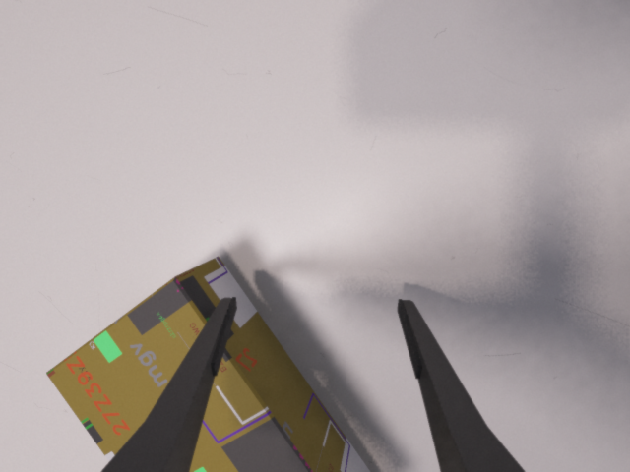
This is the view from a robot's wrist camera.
Q: Depth estimate for the box near [245, 392], please. Report lengths in metres. Answer in a sentence.
A: From the viewpoint of this photo, the box near [245, 392] is 0.119 m away.
Q: Which is nearer to the camera, would you say: the spot at [72, 236] or the spot at [568, 77]? Answer in a sentence.
A: Looking at the spot at [72, 236] and the spot at [568, 77], what sits nearer the lens is the spot at [568, 77].
Q: Estimate how far the spot at [363, 246] lies from the box near [245, 392] in the physical scene. Report lengths in metres. Answer in a sentence.
A: The vector from the box near [245, 392] to the spot at [363, 246] has a length of 0.060 m.
Q: dist the spot at [568, 77] to the spot at [380, 315] in metres? Answer in a sentence.
A: The spot at [380, 315] lies at a distance from the spot at [568, 77] of about 0.094 m.
Q: How far from the spot at [72, 236] is the spot at [291, 86] in metres? Answer in a sentence.
A: A straight line from the spot at [291, 86] to the spot at [72, 236] would be 0.108 m long.
Q: how far away is the spot at [125, 97] from the spot at [116, 64]
Report lengths in metres. Answer in a sentence.
A: The estimated distance from the spot at [125, 97] to the spot at [116, 64] is 0.012 m.
Q: How far is the spot at [363, 246] from where the picture was taken in metres? Answer in a sentence.
A: In camera coordinates, the spot at [363, 246] has a depth of 0.136 m.
Q: How far from the camera would you say the spot at [291, 86] is in metres? Answer in a sentence.
A: From where the picture was taken, the spot at [291, 86] is about 0.133 m away.
